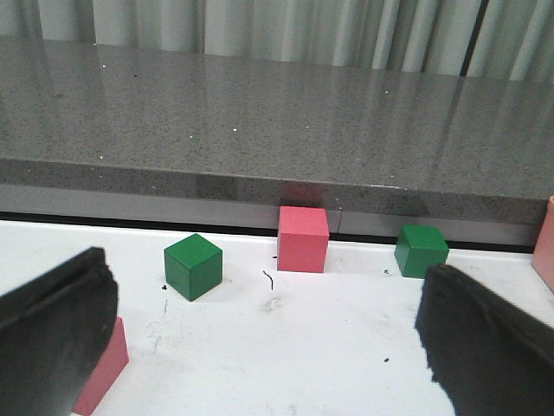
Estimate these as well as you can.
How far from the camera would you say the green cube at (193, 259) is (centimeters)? 46.7 centimeters
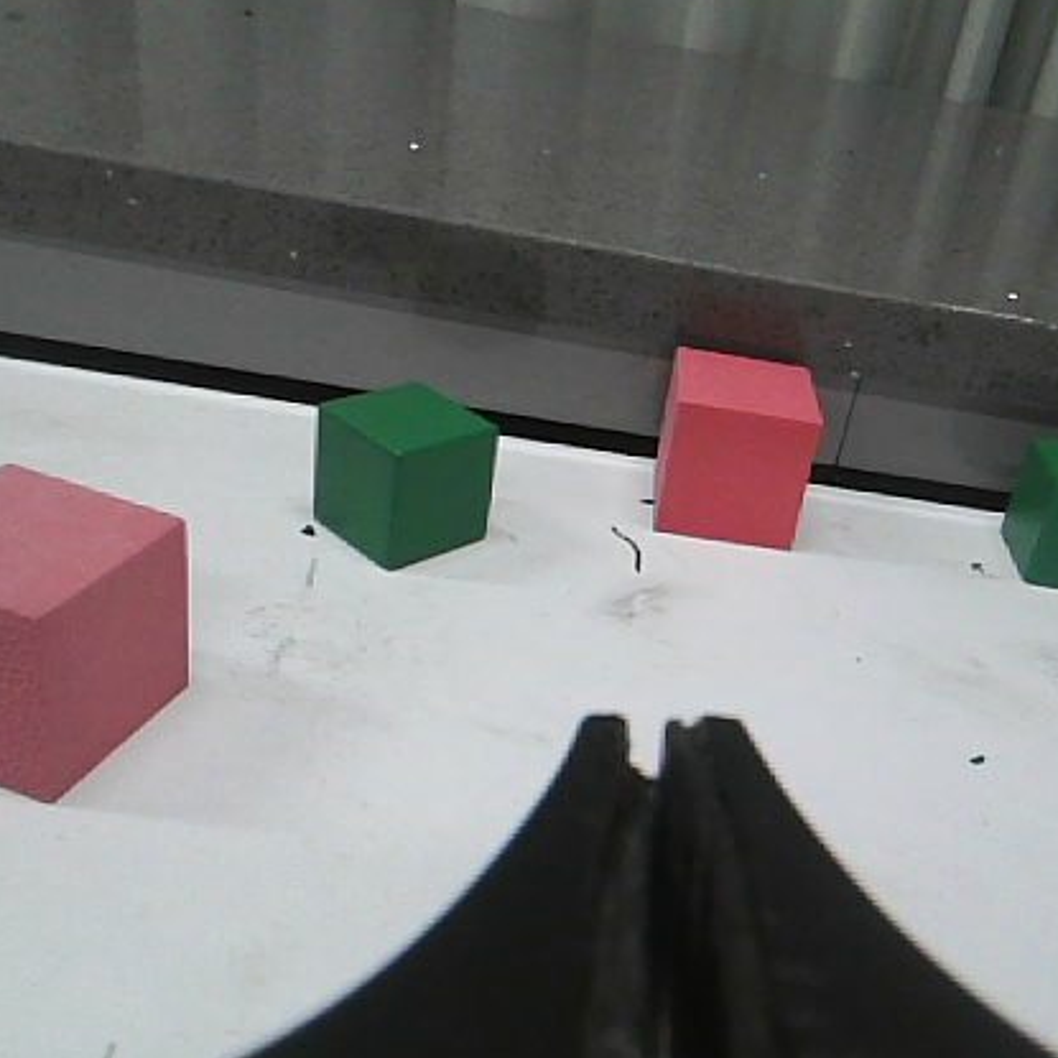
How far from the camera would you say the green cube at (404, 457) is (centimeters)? 43.7 centimeters
